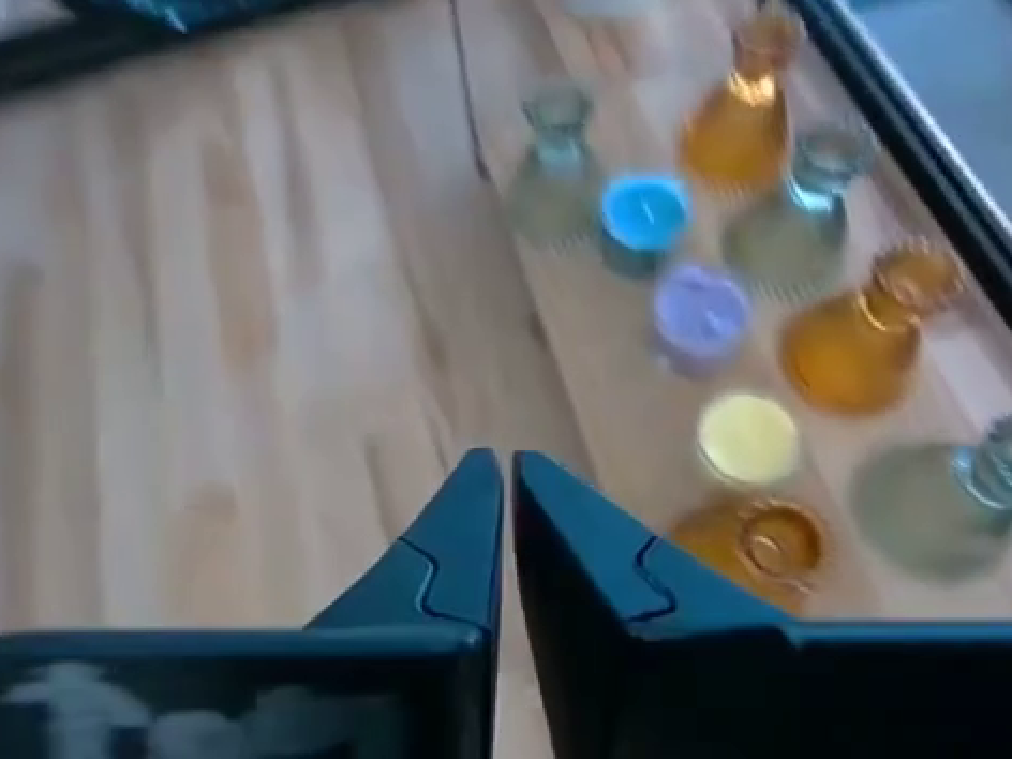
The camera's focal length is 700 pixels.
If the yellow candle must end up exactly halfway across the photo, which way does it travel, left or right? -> Left
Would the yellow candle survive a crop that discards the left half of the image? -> Yes
